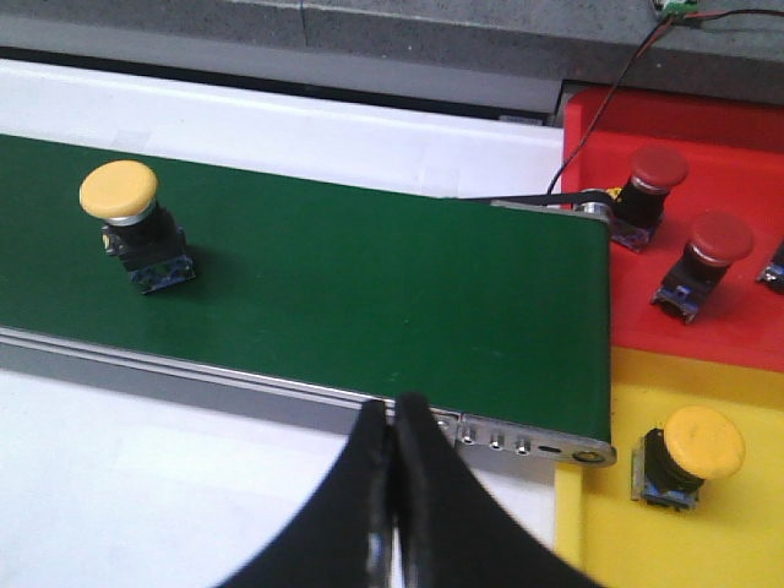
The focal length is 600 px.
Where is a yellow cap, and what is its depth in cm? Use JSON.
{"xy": [703, 441], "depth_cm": 29.7}
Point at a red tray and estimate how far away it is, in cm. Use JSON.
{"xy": [730, 141], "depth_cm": 51.3}
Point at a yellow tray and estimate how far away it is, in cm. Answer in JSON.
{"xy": [630, 544], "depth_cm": 33.9}
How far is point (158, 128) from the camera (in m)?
0.547
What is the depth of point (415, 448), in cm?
9.0
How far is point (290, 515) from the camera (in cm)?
35.4
